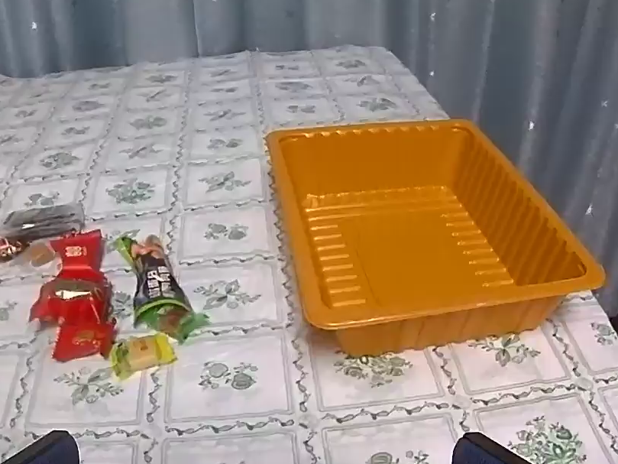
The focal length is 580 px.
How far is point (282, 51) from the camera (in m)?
0.999
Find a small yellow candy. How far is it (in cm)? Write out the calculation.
Location: (143, 353)
Edge pixels: (110, 363), (176, 341)
Span in the image = sqrt((176 - 110)^2 + (363 - 341)^2) = 70 px
True span ≈ 5.1 cm
Distance = focal length * true span / span in the image = 580 * 5.1 / 70 = 42.3 cm
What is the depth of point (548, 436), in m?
0.337
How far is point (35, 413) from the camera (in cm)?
37.7
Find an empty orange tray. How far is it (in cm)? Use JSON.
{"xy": [451, 324], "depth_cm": 38.0}
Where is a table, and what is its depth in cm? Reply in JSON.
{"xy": [236, 459], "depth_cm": 34.6}
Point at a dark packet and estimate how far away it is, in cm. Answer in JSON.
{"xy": [41, 221], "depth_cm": 52.3}
